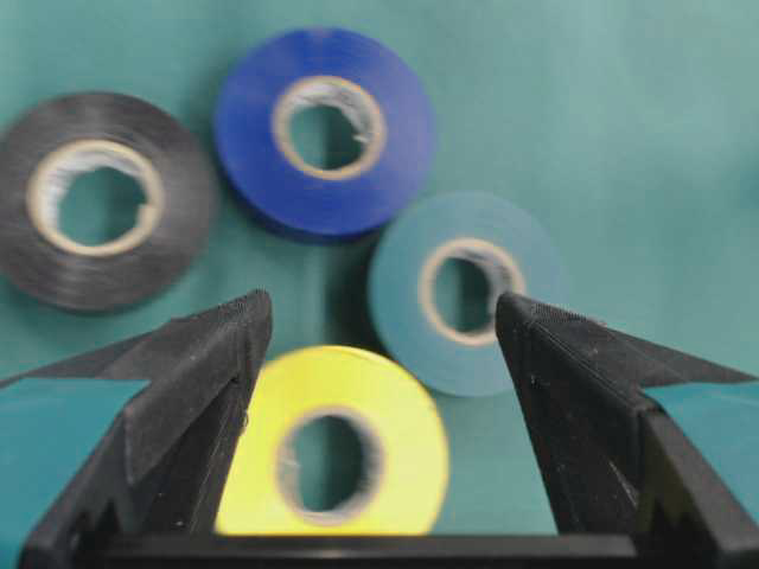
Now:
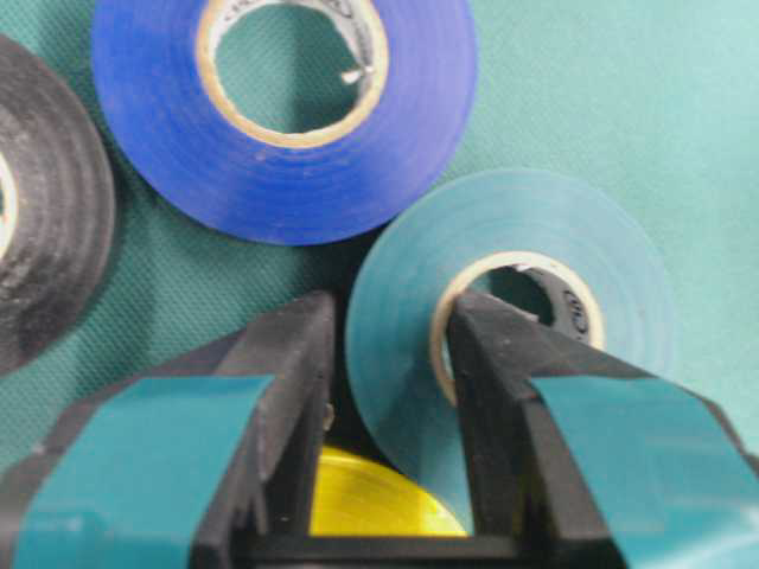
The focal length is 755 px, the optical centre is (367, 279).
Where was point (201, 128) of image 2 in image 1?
[278, 165]
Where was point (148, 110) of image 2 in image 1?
[248, 155]
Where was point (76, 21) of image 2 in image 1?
[198, 114]
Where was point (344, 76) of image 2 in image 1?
[356, 137]
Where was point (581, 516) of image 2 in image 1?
on the gripper
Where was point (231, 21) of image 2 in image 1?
[290, 112]
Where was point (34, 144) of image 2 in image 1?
[184, 172]
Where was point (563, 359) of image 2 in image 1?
on the gripper
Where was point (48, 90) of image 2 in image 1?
[191, 143]
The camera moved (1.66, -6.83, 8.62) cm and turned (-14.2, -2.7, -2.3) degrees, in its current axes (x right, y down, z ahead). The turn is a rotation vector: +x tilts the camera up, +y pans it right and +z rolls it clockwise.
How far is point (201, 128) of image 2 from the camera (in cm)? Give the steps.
In image 1: (278, 165)
Lens distortion: small
Corrected for the turn = (278, 165) rotated by (14.2, 2.7, 2.3) degrees = (318, -40)
Shift in y = -40 - 128 = -168 px
Pixels from centre = -40 - 279 = -319 px
Depth = (focal length * move down - pixels from centre * move ahead) / shift = (755 * (-6.83) - (-319) * 8.62) / (-168) = (-5156.65 - (-2749.78)) / (-168) = -2406.87 / (-168) = 14.3 cm
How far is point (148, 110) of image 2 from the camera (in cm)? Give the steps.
In image 1: (248, 155)
Lens distortion: small
Corrected for the turn = (248, 155) rotated by (14.2, 2.7, 2.3) degrees = (286, -53)
Shift in y = -53 - 110 = -163 px
Pixels from centre = -53 - 279 = -332 px
Depth = (focal length * move down - pixels from centre * move ahead) / shift = (755 * (-6.83) - (-332) * 8.62) / (-163) = (-5156.65 - (-2861.84)) / (-163) = -2294.81 / (-163) = 14.1 cm
